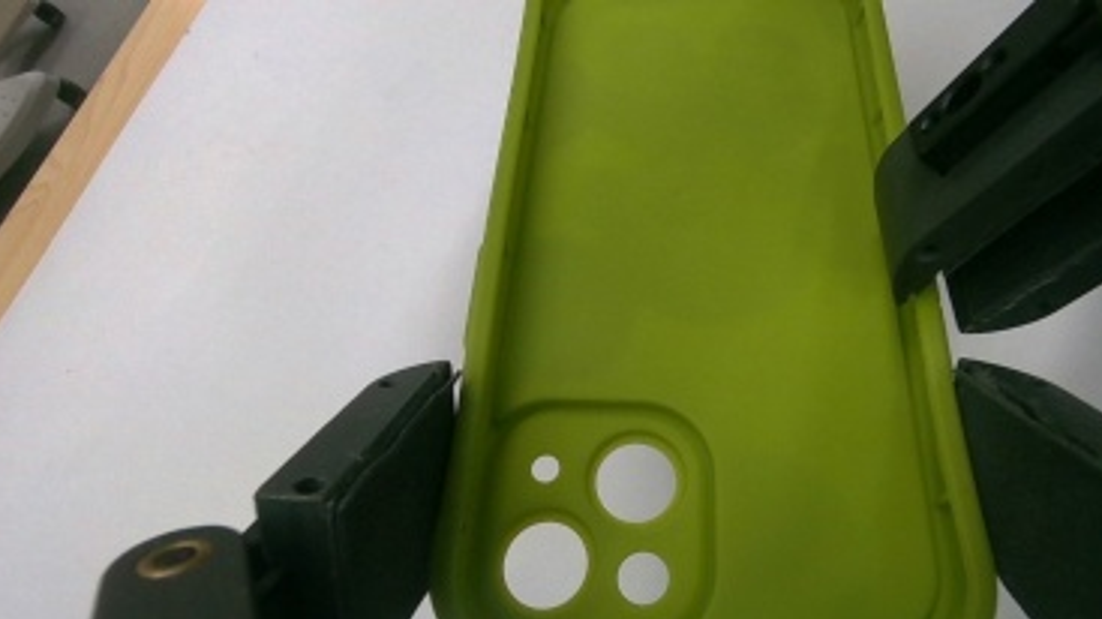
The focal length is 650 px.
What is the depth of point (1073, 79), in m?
0.077
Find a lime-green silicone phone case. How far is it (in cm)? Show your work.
Position in the image: (689, 329)
Endpoints: (469, 331), (943, 347)
Size in the image = sqrt((943 - 469)**2 + (347 - 331)**2) = 474 px
Actual size ~ 6.7 cm
Distance = focal length * actual size / size in the image = 650 * 6.7 / 474 = 9.2 cm
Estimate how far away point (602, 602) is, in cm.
8.1
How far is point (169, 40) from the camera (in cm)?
38.4
